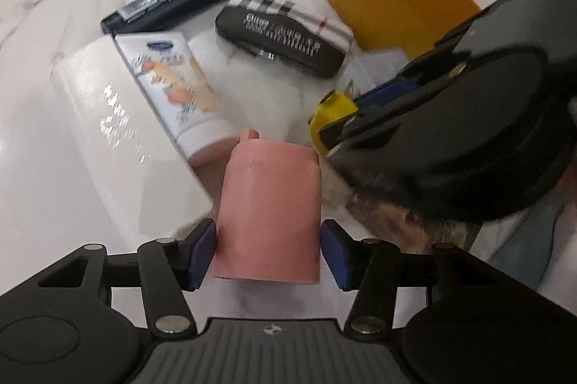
Question: More than 60 millimeters wide: is that true of the pink bottle at 269,216? Yes or no?
Answer: no

